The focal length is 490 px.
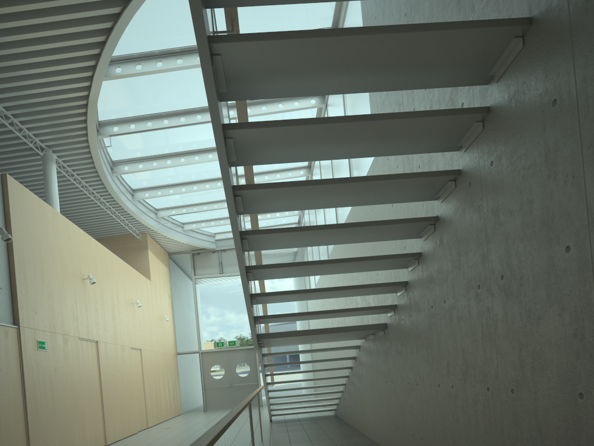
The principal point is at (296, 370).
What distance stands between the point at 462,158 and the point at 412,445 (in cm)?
283

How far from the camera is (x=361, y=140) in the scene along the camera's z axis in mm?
2996

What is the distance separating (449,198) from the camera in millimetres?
3499

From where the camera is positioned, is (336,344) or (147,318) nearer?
(336,344)

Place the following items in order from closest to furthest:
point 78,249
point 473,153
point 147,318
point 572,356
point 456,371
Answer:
point 572,356, point 473,153, point 456,371, point 78,249, point 147,318

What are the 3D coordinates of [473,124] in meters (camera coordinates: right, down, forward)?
(1.05, -1.45, 2.92)

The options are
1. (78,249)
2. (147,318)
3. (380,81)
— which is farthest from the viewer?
(147,318)

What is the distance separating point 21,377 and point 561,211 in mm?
6607

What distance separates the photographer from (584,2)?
195cm

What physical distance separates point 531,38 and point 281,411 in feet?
41.1

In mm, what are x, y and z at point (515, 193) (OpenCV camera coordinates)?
(1152, -933, 2592)

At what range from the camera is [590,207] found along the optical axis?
202 centimetres

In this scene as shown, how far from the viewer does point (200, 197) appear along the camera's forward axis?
13.5 meters

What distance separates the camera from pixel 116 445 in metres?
9.48

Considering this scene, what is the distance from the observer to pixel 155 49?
278 inches

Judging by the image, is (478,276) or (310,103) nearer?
(478,276)

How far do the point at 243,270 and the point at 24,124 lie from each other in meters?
5.93

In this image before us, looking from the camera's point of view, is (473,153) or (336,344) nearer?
(473,153)

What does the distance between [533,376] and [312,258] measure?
39.5 ft

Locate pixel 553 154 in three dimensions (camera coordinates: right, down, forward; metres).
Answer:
(1.16, -0.98, 2.24)

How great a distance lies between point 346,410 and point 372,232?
20.3ft

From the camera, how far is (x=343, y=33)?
7.47 ft

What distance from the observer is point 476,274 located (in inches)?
125
